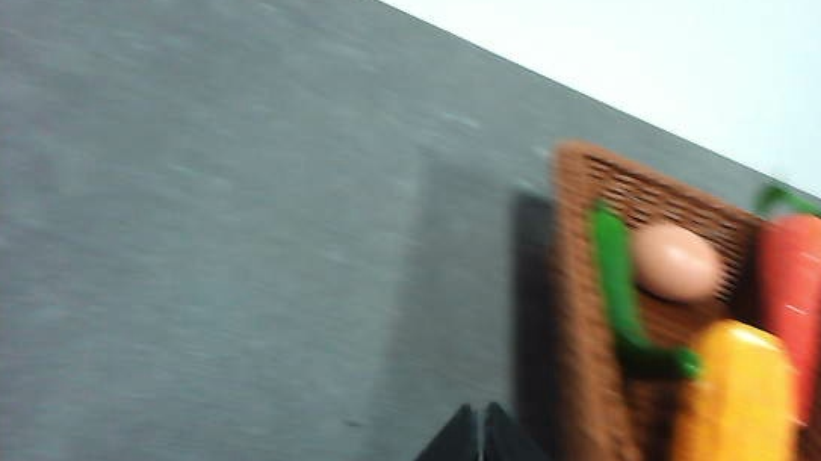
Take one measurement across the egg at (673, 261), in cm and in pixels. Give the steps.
Real size ≈ 4.2 cm
Opposite edges: (657, 295), (689, 232)
Size in the image = sqrt((689 - 657)^2 + (295 - 232)^2) = 71 px
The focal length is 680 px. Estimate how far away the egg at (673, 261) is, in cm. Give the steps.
Depth = focal length * real size / size in the image = 680 * 4.2 / 71 = 40.2 cm
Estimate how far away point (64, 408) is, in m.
0.218
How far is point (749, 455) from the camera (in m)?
0.259
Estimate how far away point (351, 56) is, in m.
0.541
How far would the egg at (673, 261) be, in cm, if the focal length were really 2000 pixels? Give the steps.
Depth = focal length * real size / size in the image = 2000 * 4.2 / 71 = 118.3 cm
